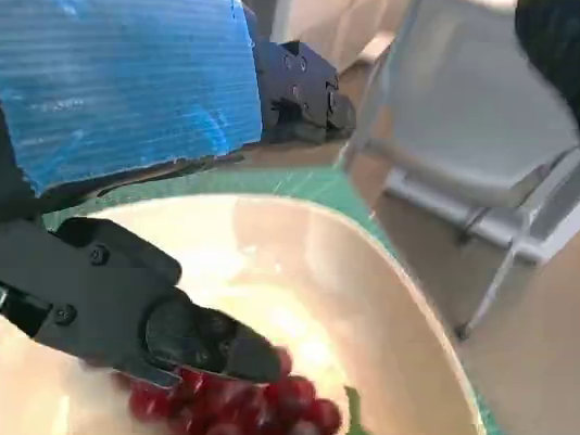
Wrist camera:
Prompt: The grapes at pixel [247, 429] is how far from the camera? Measure in mm. Number only.
Response: 200

Prompt: Tell me how far into the scene the point at [259, 219] sits, measured from the camera. Measure in mm. Number only.
Response: 315

Prompt: Judging from the image, how far is the grapes at pixel [247, 429] from the point at [3, 341]? Measure in mm. Number only.
Response: 123

Prompt: The point at [3, 341] closer than the point at [366, 258]? Reply YES or NO.
Response: YES

Prompt: Straight-line distance, the point at [366, 258] to the point at [243, 290]? Measure in mm. Number only.
Response: 92

Prompt: how far the point at [330, 370] from the point at [366, 270]
Measure in mm. Number only.
Response: 75

Prompt: I need to know which of the point at [366, 270] and the point at [546, 37] is farther from the camera.
Response: point at [366, 270]

